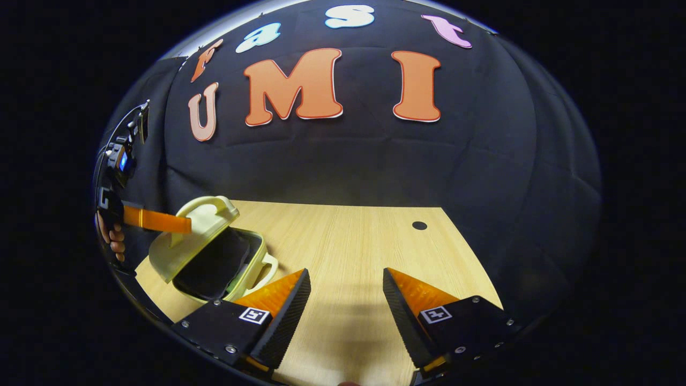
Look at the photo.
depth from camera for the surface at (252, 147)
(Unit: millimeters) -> 575 mm
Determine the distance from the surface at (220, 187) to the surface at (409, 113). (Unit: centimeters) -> 88.5 cm
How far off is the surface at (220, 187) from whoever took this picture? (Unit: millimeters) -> 731 mm
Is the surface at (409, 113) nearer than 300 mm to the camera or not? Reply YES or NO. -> NO
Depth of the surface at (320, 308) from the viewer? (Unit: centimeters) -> 31.0 cm
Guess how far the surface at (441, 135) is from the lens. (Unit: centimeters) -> 45.9 cm
